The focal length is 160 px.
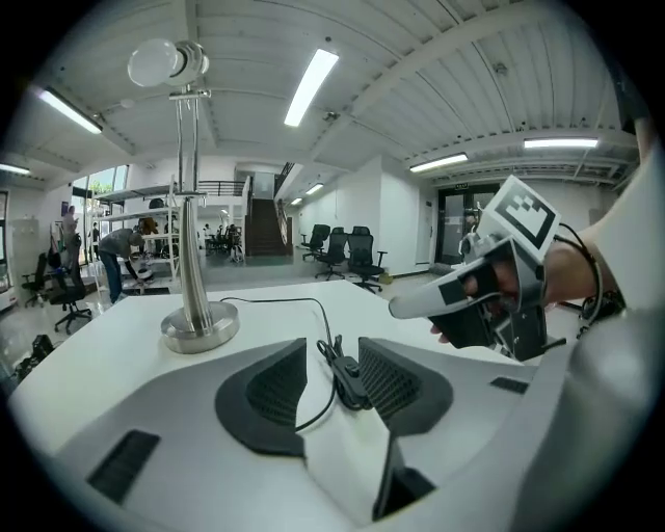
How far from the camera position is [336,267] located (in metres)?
3.76

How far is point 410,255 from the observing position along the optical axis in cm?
385.7

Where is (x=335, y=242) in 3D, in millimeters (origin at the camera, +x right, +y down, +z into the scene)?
(30, -481, 3522)

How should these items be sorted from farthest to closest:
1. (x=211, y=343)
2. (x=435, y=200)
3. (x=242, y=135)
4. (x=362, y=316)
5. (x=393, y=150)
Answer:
(x=435, y=200)
(x=393, y=150)
(x=242, y=135)
(x=362, y=316)
(x=211, y=343)

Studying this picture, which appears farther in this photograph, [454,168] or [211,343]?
[454,168]

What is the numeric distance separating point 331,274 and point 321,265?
1.853 feet

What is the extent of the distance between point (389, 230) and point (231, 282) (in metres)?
3.57

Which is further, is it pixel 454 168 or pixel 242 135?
pixel 454 168

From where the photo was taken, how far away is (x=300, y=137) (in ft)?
8.18

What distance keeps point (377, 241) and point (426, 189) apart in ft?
7.82

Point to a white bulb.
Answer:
[154, 62]

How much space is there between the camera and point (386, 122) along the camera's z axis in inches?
76.82

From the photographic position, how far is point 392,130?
7.002 ft

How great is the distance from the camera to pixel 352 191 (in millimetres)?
3826

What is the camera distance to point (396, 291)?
9.481 ft

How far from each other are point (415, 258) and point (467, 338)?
4.36 metres

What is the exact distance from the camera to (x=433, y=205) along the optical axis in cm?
408.9

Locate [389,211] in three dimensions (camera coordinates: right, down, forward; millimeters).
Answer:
(1215, -1153, 3248)

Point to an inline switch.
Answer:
[350, 379]
